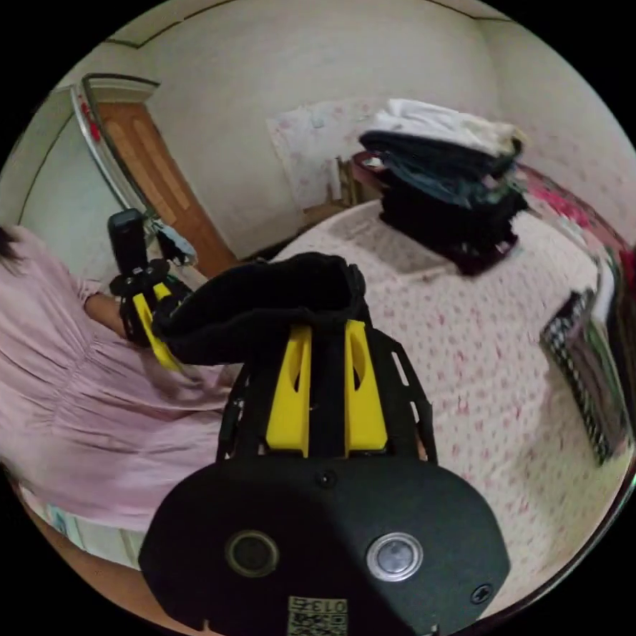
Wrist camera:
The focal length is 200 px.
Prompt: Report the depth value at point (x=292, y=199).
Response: Approx. 216.6 cm.

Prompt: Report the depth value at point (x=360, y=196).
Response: Approx. 181.8 cm.

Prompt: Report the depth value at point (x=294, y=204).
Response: Approx. 221.8 cm.

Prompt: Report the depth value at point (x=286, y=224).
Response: Approx. 237.7 cm.

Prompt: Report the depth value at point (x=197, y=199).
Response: Approx. 184.6 cm.

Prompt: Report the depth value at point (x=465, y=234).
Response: Approx. 47.9 cm.

